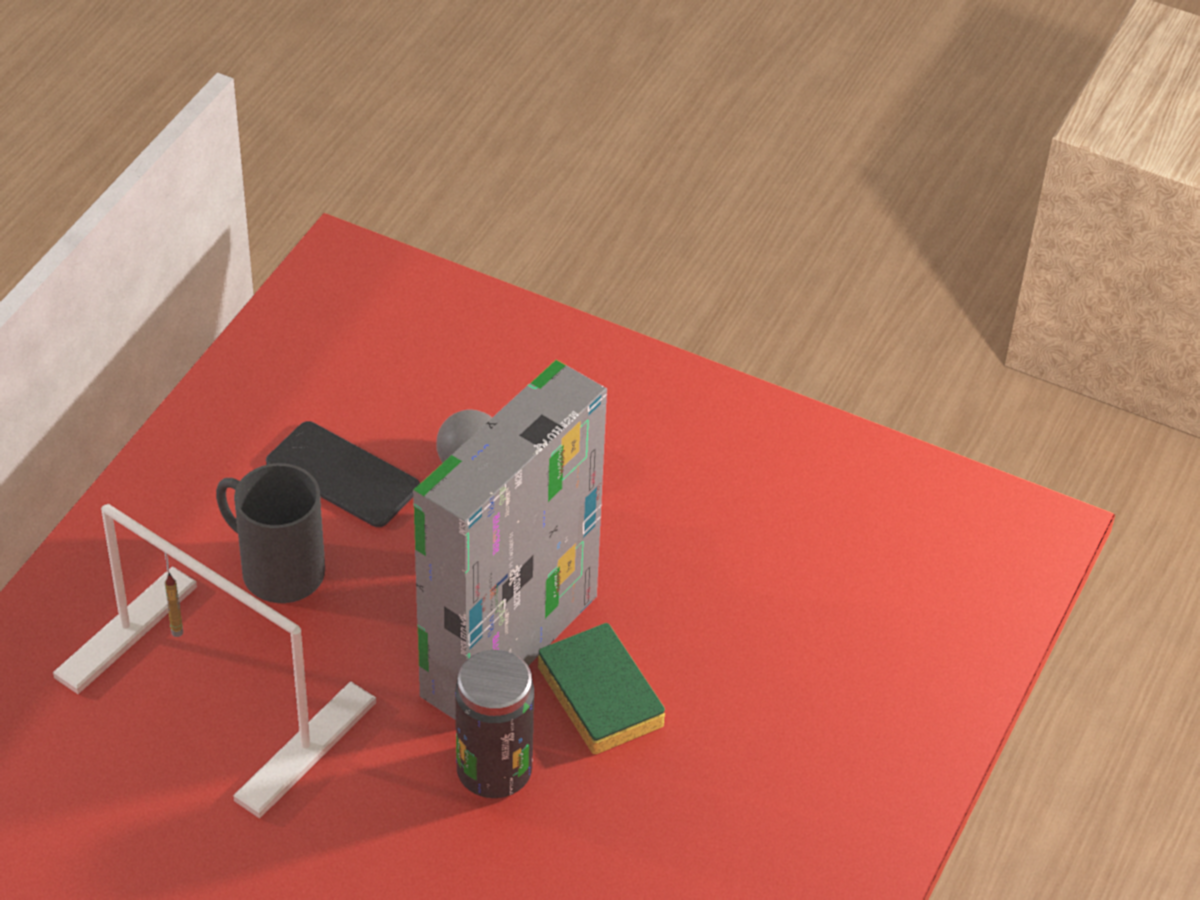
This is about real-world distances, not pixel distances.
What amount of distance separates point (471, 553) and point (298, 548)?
0.274 meters

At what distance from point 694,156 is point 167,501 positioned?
5.530 feet

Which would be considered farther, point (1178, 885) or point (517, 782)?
point (1178, 885)

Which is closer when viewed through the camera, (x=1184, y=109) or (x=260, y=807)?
(x=260, y=807)

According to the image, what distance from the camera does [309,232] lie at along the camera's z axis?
2.853 metres

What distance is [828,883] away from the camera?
2326mm

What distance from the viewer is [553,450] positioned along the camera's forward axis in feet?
7.498

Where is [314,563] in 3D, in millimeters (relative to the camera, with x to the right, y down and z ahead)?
(-268, 107, 2498)

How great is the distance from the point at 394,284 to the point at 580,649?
0.539 meters

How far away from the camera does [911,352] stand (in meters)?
3.833

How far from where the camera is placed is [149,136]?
13.422ft

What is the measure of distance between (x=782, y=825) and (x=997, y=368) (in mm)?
1574

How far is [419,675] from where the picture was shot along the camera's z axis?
2422 millimetres

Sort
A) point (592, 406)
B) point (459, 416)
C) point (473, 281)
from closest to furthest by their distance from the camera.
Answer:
1. point (592, 406)
2. point (459, 416)
3. point (473, 281)

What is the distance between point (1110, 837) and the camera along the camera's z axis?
10.781 ft

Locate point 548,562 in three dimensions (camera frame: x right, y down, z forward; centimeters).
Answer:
(-4.6, 10.1, 239.5)

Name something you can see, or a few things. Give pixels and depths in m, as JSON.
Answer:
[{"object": "box", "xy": [510, 530], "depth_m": 2.292}, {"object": "jar", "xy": [494, 724], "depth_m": 2.284}]

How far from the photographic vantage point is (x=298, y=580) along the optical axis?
249.6cm
